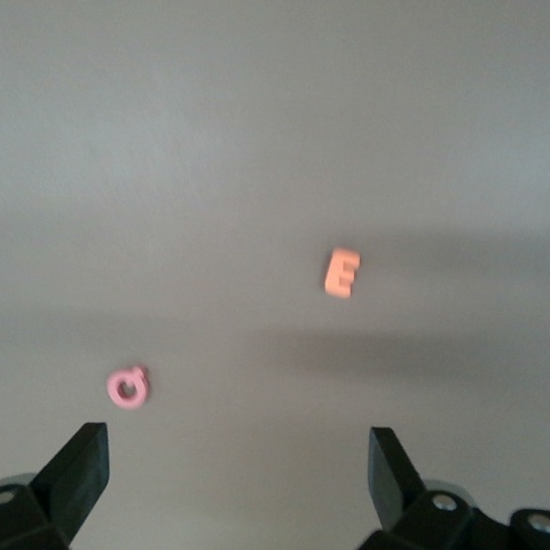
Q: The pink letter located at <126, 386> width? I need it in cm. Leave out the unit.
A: 3.6
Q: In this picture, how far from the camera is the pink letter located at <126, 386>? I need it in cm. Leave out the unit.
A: 37.8
